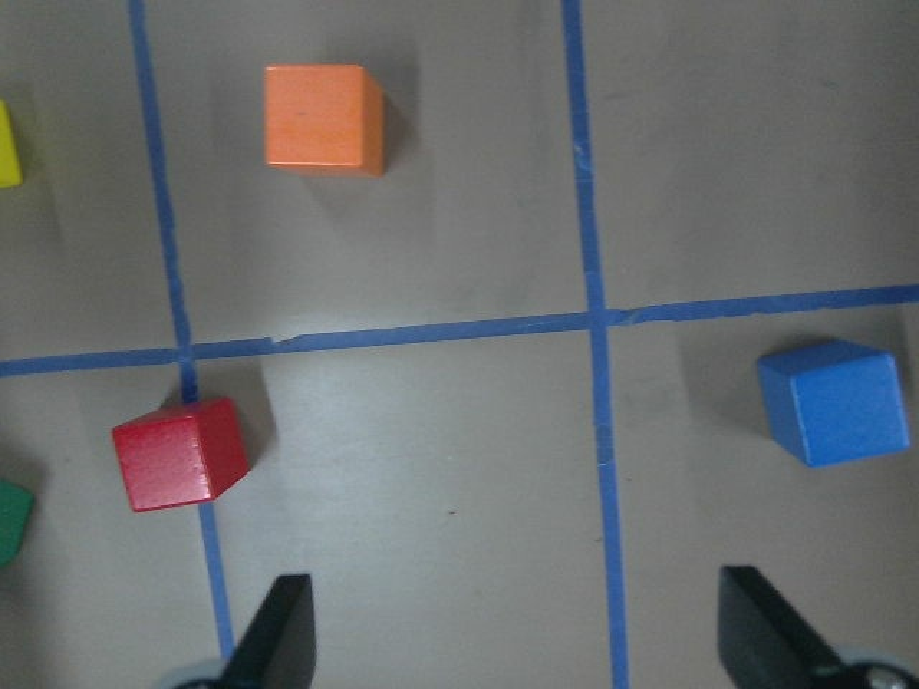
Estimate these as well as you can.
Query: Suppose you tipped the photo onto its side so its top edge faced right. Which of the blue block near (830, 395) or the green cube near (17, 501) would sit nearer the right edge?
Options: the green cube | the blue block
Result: the blue block
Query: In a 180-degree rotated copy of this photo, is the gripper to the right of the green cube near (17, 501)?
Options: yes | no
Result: no
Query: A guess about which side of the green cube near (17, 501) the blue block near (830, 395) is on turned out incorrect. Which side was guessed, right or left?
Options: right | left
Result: left
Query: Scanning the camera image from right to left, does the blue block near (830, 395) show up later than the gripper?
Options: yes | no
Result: no
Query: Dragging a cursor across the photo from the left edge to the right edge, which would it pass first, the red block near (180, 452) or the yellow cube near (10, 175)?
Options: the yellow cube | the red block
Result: the yellow cube
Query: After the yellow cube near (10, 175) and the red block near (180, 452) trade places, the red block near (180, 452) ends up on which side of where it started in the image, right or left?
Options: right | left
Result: left
